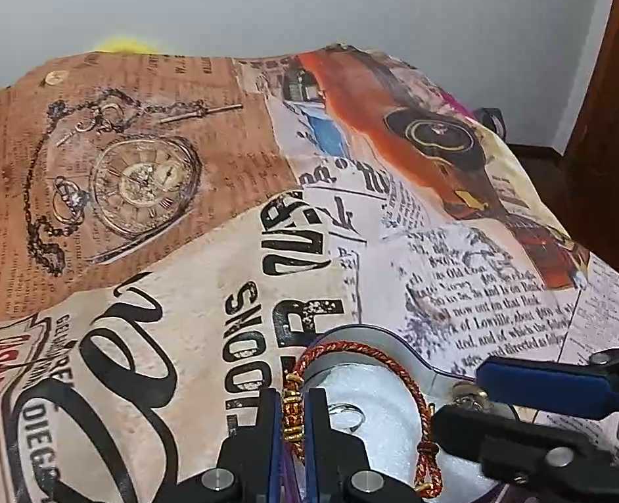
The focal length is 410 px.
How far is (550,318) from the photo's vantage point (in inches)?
9.14

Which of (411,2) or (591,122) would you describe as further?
(591,122)

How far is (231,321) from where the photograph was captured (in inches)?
8.40

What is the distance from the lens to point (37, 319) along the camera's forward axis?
30.2 centimetres

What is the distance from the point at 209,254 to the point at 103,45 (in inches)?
45.15

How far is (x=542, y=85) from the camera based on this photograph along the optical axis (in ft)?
5.32

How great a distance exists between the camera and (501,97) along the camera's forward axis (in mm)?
1627

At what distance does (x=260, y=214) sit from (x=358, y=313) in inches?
5.39

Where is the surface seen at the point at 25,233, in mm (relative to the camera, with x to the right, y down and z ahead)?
(-311, -29, 366)

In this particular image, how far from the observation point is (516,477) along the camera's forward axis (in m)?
0.08

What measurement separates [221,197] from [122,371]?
23.4cm

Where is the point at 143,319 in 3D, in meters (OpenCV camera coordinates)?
(-0.098, 0.039, 0.221)

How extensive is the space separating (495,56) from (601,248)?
36.77 inches

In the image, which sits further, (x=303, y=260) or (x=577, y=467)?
(x=303, y=260)

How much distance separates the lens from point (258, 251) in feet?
0.81

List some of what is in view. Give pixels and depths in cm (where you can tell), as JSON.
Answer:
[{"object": "red-and-gold braided bracelet", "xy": [364, 352]}, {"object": "bedspread", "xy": [137, 285], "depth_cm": 24.5}]

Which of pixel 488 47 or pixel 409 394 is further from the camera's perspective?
pixel 488 47

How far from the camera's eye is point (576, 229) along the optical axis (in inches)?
58.01
